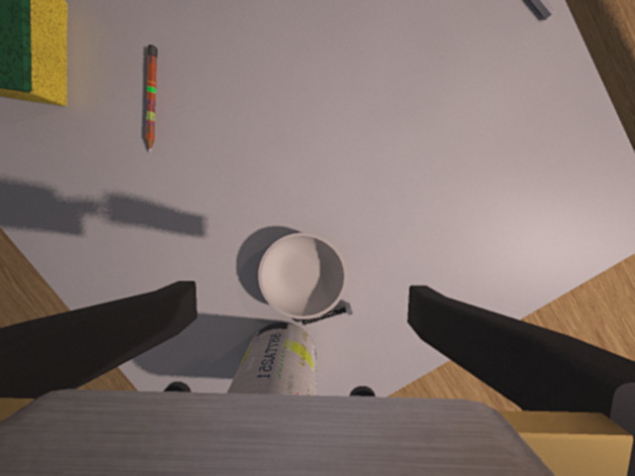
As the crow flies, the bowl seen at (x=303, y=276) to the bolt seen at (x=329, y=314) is 2.0 inches.
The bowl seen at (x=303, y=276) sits 10.2 inches from the camera.
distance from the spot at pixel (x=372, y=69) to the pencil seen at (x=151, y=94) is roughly 8.3 inches
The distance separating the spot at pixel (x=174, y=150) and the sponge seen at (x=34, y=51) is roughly 4.9 inches.
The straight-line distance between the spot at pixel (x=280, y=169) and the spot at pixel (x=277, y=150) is 0.7 inches.
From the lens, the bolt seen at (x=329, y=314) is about 10.3 inches away.
